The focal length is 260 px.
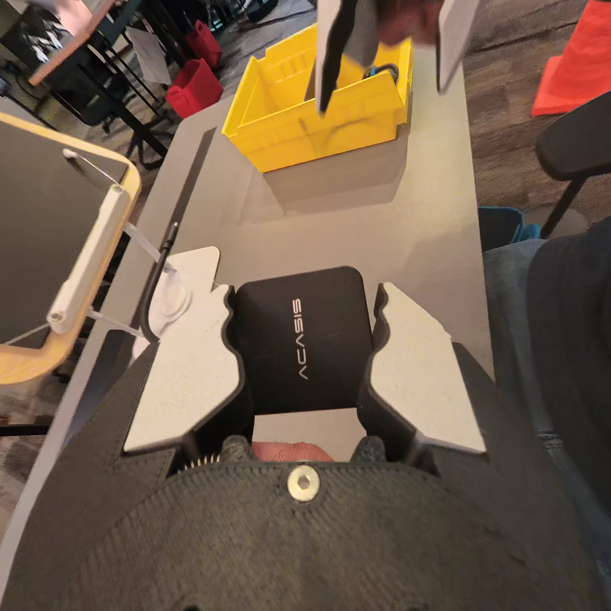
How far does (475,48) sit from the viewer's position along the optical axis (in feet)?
4.443

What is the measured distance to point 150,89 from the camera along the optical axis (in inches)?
130.67

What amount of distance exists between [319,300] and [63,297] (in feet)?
1.119

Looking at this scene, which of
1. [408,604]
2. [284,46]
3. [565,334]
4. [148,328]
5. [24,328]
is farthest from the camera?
[284,46]

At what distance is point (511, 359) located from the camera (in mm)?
272

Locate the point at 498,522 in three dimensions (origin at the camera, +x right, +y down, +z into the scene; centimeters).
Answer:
(3.5, 4.0, 4.7)

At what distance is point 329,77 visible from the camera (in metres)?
0.167

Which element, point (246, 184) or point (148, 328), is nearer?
point (148, 328)

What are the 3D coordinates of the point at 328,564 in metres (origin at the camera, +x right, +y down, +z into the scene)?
(0.004, 0.040, 0.040)

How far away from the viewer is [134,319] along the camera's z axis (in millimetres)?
537

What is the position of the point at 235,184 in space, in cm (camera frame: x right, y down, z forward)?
(-15.2, -26.3, 55.7)

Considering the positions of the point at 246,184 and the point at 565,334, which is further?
the point at 246,184

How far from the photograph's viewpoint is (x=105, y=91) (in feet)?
6.260

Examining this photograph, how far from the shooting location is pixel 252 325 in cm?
11.8

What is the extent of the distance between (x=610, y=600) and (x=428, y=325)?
284 millimetres

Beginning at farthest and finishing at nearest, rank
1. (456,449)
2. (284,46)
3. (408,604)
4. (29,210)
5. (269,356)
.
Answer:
(284,46)
(29,210)
(269,356)
(456,449)
(408,604)

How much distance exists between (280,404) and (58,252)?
1.244ft

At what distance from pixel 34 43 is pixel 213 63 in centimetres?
155.1

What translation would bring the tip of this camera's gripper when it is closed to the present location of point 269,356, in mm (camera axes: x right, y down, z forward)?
(-16, 33, -30)

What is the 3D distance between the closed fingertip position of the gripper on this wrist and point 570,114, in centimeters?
31.8

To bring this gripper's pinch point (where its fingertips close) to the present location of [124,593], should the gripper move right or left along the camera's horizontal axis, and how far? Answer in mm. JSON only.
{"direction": "left", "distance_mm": 27}

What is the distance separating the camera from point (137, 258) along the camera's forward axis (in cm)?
61.9

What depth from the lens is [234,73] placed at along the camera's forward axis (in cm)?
253.0

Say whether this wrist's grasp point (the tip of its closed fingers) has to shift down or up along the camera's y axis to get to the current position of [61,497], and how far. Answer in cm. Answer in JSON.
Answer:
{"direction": "down", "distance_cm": 4.8}

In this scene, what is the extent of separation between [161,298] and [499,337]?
1.791 ft

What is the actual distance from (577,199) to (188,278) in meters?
1.284

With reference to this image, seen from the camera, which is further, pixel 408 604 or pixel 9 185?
pixel 9 185
